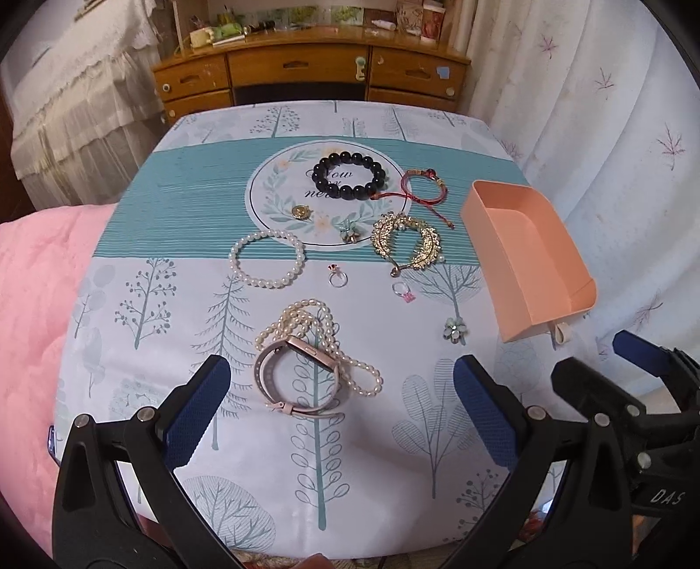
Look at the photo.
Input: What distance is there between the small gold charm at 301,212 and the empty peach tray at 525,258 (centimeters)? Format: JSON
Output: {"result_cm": 27.5}
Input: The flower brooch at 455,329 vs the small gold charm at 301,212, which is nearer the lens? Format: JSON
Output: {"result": "flower brooch"}
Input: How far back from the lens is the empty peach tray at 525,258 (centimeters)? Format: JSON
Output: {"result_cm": 27.6}
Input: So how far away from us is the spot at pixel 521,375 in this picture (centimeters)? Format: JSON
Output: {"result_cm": 20.7}
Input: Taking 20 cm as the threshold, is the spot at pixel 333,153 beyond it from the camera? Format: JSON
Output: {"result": true}
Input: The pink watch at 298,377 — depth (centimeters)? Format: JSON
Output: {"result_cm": 20.6}
